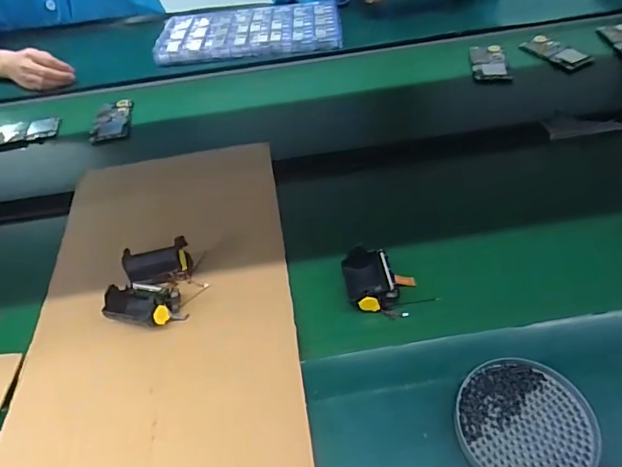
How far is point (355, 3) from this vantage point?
118.9 cm

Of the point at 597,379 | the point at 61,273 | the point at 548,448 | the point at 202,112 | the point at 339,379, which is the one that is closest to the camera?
the point at 548,448

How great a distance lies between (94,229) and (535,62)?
81.4 centimetres

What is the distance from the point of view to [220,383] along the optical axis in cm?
45.5

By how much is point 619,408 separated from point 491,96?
1.726 ft

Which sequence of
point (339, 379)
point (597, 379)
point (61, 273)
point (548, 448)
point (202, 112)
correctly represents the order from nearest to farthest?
point (548, 448) → point (339, 379) → point (597, 379) → point (61, 273) → point (202, 112)

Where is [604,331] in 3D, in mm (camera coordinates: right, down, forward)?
(340, 113, 529)

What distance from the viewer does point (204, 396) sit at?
447mm

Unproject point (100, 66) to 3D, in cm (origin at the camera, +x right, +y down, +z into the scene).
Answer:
(-55.6, -44.3, 120.7)

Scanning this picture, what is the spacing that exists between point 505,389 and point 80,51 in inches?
49.65

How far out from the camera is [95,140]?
0.785m

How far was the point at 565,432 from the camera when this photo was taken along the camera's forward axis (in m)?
0.391

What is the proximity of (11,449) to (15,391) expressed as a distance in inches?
2.46

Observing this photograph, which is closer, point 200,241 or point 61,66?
point 200,241

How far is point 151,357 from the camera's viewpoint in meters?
0.488

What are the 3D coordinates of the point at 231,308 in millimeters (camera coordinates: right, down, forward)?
(-91, 86, 521)

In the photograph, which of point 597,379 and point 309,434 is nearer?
point 309,434

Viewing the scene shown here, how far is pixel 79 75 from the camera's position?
120.4cm

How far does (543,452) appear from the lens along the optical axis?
1.262 feet

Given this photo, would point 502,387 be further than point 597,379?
No

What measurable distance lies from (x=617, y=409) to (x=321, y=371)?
31.1 centimetres

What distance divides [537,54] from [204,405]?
863 mm

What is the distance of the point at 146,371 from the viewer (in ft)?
1.563
